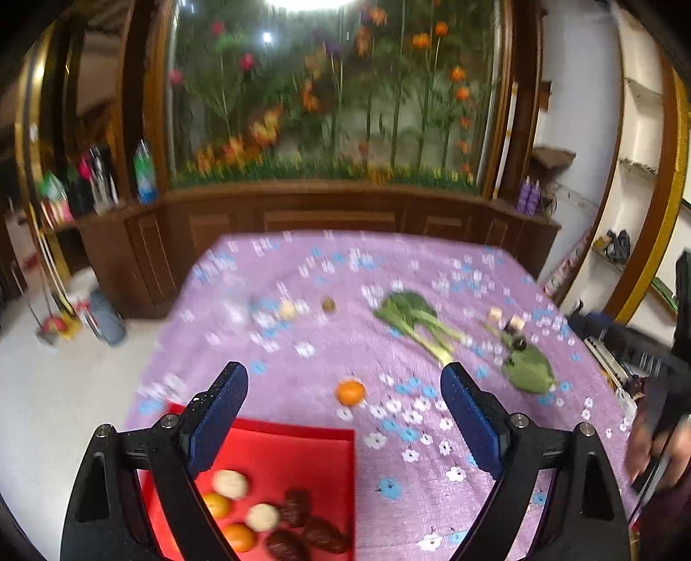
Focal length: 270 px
The z-distance from the camera to the red tray at (311, 457) is 26.0 cm.
The camera's distance to the surface at (273, 212) comes out to 123.0 cm.
The surface at (511, 274) appears at a camera distance of 62.6 cm.
Between the surface at (283, 334) and the surface at (512, 165), the one closer to the camera is the surface at (283, 334).
Along the optical axis, the surface at (344, 69) lies beyond the surface at (371, 502) by 69.3 cm.
